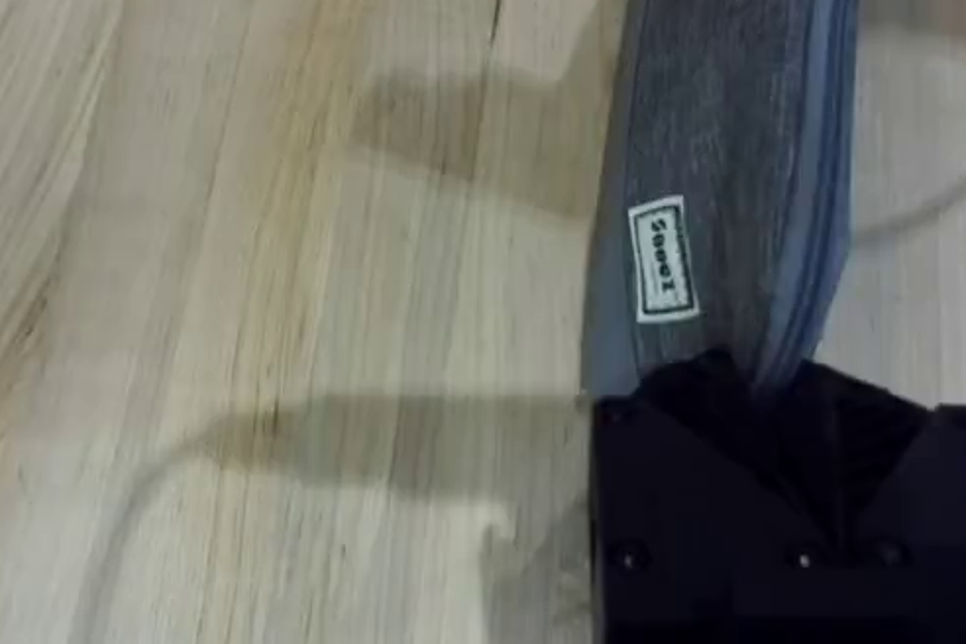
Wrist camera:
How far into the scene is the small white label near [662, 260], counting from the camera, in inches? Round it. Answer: Approx. 8 in.
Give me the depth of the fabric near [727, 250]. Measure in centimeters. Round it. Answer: Approx. 20 cm.
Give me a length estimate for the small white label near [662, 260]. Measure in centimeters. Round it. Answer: Approx. 4 cm.
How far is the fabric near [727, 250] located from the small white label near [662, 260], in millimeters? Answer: Approx. 22 mm.
